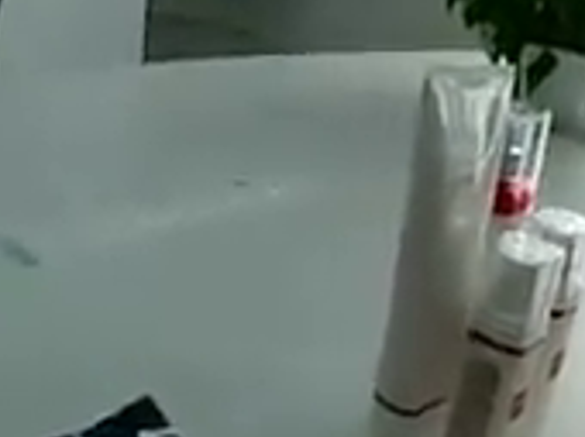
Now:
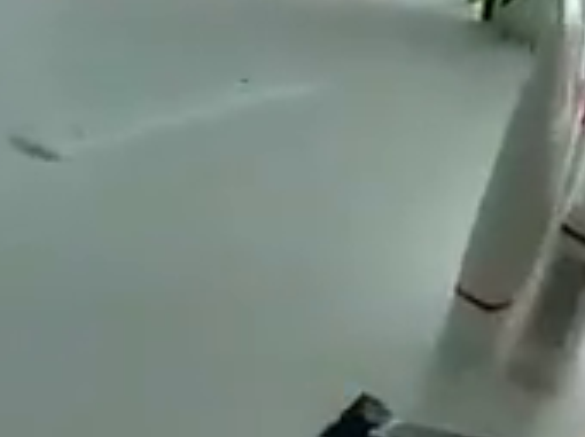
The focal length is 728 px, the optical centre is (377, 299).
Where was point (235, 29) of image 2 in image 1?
[246, 129]
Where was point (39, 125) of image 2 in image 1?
[28, 230]
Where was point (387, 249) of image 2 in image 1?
[337, 352]
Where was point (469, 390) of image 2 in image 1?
out of view
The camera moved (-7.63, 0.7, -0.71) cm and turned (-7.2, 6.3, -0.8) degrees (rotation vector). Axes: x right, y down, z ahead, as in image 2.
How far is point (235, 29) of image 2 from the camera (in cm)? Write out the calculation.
In image 1: (246, 129)
Lens distortion: too large to triangulate
Depth by eye ≈ 79.0 cm
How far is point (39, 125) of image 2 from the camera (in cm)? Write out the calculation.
In image 1: (28, 230)
Lens distortion: too large to triangulate
Depth by eye ≈ 47.7 cm
